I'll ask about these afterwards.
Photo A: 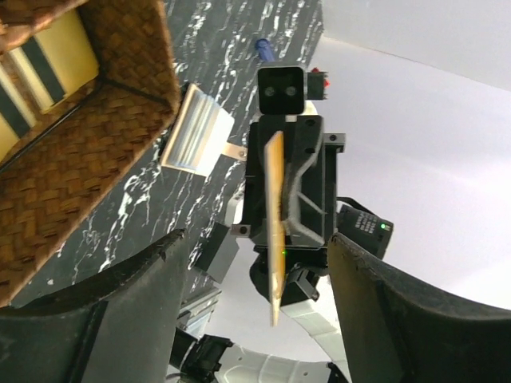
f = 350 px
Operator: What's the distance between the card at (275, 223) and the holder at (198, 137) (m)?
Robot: 0.302
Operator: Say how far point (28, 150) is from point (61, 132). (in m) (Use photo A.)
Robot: 0.025
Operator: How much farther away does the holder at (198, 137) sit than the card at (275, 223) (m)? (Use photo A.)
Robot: 0.277
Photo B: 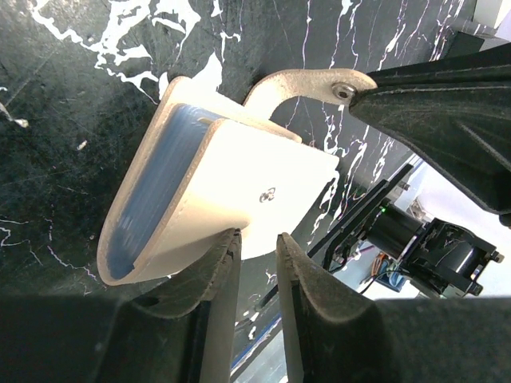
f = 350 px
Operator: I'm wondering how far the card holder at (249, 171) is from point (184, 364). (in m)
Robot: 0.078
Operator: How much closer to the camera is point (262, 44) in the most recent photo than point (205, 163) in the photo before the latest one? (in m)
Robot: 0.369
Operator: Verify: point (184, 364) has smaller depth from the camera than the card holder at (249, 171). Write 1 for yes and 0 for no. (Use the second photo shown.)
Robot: 1
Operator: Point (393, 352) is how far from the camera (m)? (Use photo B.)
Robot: 0.031
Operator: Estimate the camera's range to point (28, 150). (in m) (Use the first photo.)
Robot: 0.244
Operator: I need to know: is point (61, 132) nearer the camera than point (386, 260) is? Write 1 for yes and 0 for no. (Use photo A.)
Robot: 1
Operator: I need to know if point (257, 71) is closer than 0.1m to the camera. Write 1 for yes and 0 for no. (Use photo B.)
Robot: 0
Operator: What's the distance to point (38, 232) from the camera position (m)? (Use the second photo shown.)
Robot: 0.109
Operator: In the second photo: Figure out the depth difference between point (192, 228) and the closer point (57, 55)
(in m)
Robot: 0.036
